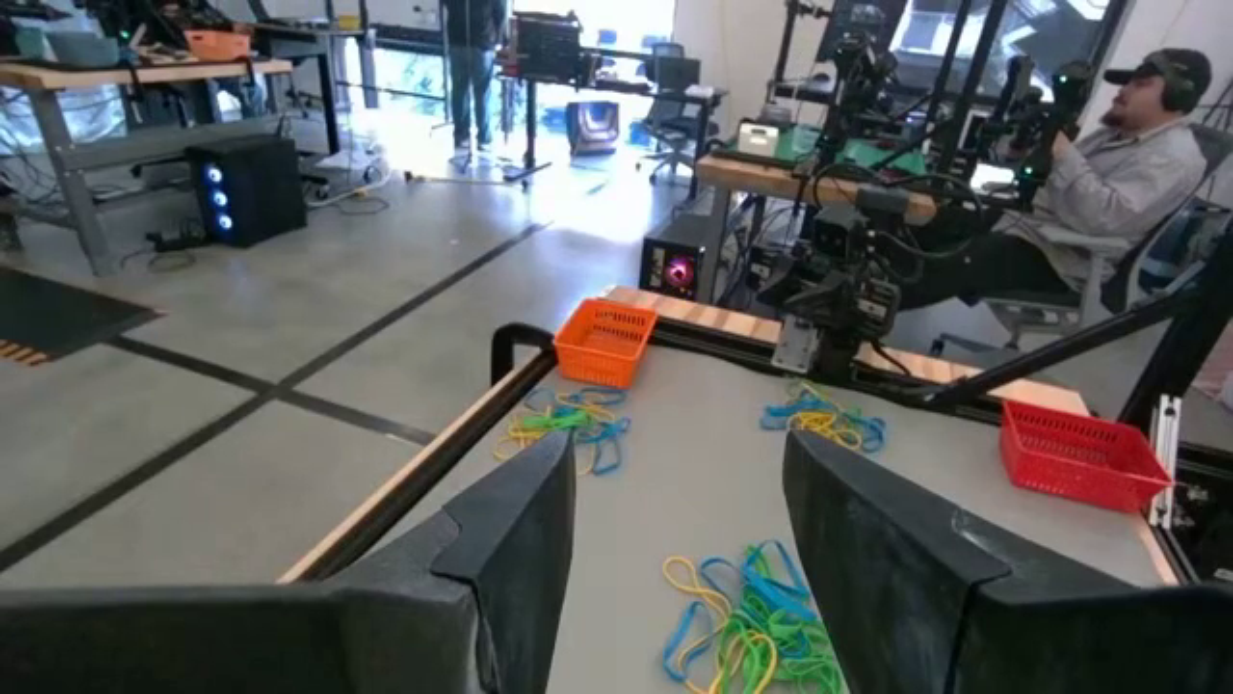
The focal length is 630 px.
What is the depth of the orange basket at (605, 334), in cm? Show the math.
Actual span ~ 12.2 cm
Opposite edges: (560, 333), (643, 351)
Apparent span = sqrt((643 - 560)**2 + (351 - 333)**2) = 85 px
Depth = focal length * actual span / apparent span = 630 * 12.2 / 85 = 90.4 cm
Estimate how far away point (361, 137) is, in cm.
460.6
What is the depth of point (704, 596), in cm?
54.2
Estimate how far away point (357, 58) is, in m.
4.46
